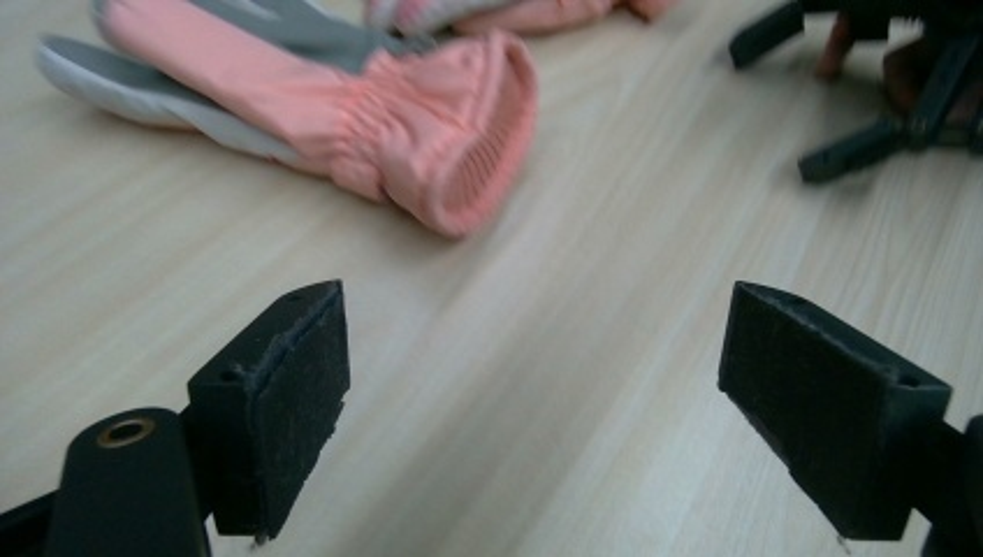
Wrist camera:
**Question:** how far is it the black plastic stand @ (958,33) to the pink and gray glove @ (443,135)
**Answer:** 0.255 m.

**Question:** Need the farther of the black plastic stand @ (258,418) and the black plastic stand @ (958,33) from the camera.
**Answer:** The black plastic stand @ (958,33).

